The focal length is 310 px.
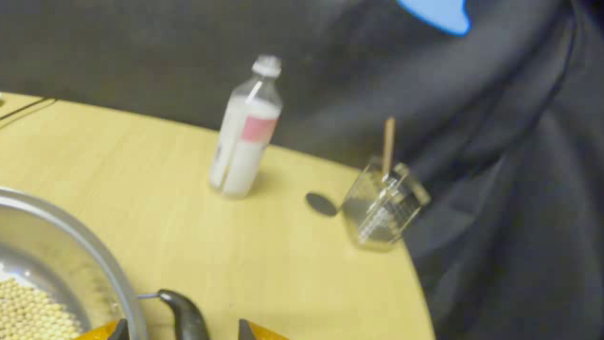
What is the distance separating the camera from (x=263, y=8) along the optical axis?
1.373 ft

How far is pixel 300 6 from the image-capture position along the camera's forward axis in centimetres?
42.3

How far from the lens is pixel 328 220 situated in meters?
0.446

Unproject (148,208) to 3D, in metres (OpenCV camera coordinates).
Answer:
(-0.177, 0.051, 0.317)

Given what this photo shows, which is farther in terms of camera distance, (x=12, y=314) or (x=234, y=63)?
(x=234, y=63)

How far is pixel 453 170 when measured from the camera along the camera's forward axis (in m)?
0.649

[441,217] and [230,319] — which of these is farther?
[441,217]

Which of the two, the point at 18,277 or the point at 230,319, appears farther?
the point at 230,319

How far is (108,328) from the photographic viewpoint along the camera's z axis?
104 millimetres

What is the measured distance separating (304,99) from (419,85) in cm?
22.6

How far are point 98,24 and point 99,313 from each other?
50.1 cm

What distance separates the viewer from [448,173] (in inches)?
25.71

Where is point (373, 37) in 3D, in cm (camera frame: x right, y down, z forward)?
(14.0, -24.8, 46.6)

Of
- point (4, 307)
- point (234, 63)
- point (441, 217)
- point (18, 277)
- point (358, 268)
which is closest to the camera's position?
point (4, 307)

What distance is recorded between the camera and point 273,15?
0.427 m

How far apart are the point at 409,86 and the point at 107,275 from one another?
1.826 feet

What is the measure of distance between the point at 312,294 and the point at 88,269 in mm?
235

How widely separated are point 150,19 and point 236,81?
189 mm

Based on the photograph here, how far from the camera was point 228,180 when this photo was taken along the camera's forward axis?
1.257 feet

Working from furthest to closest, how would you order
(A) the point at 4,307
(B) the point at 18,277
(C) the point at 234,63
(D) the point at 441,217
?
(D) the point at 441,217
(C) the point at 234,63
(B) the point at 18,277
(A) the point at 4,307

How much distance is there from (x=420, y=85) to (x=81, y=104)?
640 millimetres

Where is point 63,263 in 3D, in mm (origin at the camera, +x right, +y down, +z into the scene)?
(-174, 81, 166)

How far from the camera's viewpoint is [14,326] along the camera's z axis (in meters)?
0.122
